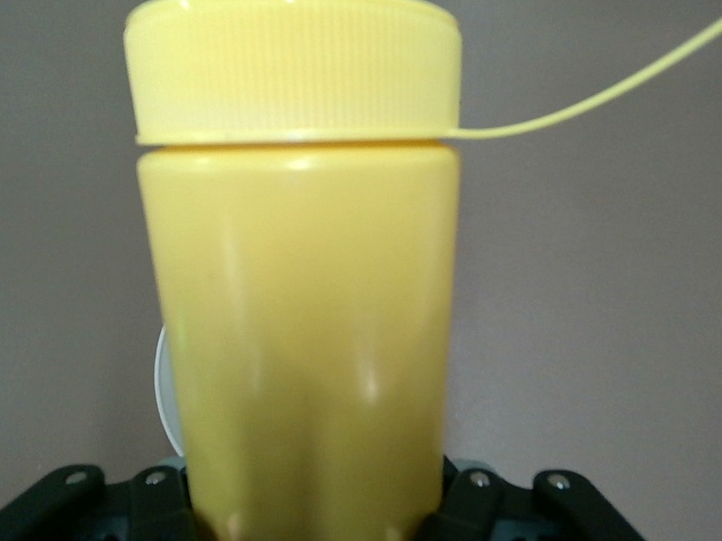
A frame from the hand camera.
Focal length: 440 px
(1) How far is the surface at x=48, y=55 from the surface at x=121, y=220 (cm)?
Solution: 21.7 cm.
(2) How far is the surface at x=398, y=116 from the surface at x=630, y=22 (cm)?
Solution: 44.0 cm.
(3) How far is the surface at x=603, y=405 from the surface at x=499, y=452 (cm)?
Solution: 7.9 cm.
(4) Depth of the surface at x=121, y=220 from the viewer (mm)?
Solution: 384 mm.
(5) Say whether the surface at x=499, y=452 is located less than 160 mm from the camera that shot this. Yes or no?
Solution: No.
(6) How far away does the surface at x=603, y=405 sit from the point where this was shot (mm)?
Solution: 300 mm.
